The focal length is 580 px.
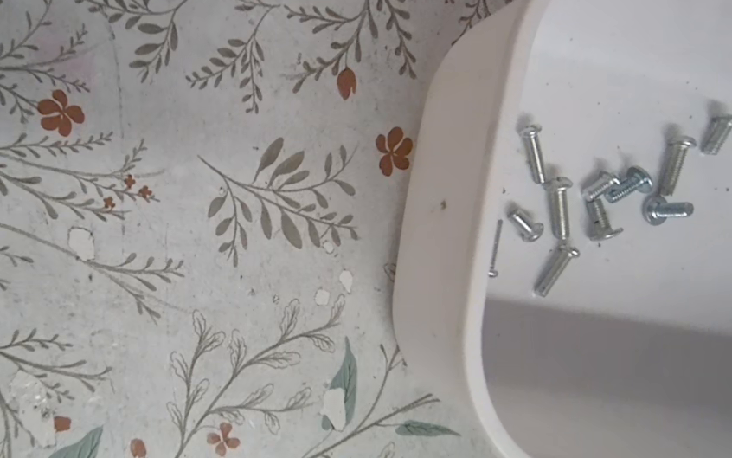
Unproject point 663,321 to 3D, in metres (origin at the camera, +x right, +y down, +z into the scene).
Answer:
(0.124, 0.040, 0.297)

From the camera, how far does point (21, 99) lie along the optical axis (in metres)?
0.177

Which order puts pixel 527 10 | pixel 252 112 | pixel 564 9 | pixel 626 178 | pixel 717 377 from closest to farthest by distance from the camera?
1. pixel 527 10
2. pixel 252 112
3. pixel 564 9
4. pixel 626 178
5. pixel 717 377

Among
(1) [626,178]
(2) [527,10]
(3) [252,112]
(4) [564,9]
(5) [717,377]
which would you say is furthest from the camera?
(5) [717,377]

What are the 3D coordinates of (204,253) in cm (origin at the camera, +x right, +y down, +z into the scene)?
(-6.0, 0.8, 20.7)

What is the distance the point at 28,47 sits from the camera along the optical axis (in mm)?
177

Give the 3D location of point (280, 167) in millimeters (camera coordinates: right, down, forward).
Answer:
(-34, -21, 220)

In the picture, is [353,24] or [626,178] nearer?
[353,24]

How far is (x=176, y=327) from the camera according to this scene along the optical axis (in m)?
0.202

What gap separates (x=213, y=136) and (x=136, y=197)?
35 millimetres

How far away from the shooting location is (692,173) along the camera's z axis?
30.3cm

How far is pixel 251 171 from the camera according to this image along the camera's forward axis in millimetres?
215

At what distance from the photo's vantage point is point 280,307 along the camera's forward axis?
0.221 m

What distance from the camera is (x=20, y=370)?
0.579ft

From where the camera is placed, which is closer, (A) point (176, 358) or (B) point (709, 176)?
(A) point (176, 358)

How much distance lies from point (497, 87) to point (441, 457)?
0.143 meters

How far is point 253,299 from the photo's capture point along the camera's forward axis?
21.6cm

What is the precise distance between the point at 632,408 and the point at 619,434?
27mm

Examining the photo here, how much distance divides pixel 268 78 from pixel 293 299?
78mm

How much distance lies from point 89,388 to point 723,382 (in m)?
0.281

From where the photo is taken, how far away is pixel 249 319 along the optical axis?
215 millimetres

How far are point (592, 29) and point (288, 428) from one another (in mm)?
185

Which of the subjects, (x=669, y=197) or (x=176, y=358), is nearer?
(x=176, y=358)
